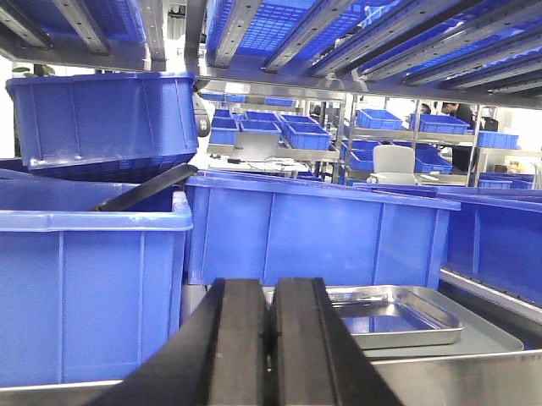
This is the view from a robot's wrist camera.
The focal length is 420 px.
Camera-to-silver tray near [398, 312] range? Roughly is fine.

631 mm

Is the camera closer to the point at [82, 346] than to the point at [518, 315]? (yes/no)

yes

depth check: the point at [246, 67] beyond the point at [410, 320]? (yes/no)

yes

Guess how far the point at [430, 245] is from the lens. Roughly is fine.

719 mm

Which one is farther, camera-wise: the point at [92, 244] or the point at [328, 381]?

the point at [92, 244]

